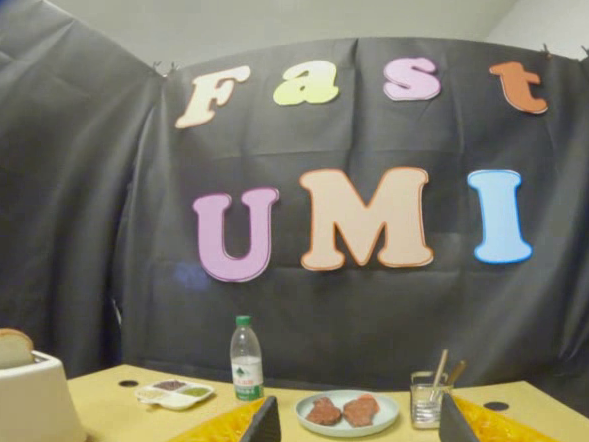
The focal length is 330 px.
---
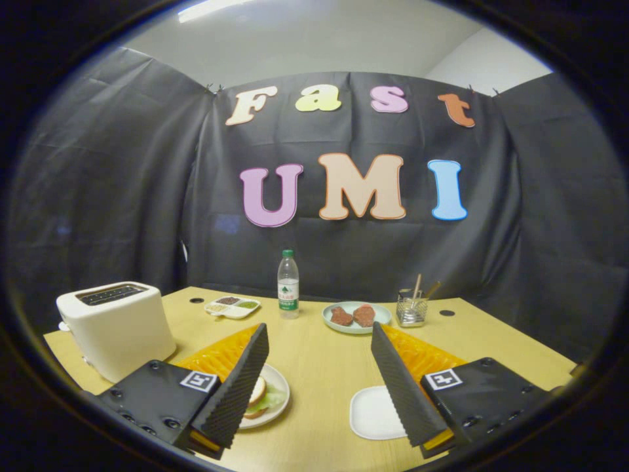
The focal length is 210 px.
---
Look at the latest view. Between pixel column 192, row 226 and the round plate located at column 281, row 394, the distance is 104 cm.
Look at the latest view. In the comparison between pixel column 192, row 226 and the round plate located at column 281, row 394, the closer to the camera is the round plate located at column 281, row 394.
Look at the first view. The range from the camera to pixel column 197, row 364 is 99 cm.
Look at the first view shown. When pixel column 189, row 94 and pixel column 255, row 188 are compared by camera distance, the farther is pixel column 189, row 94.
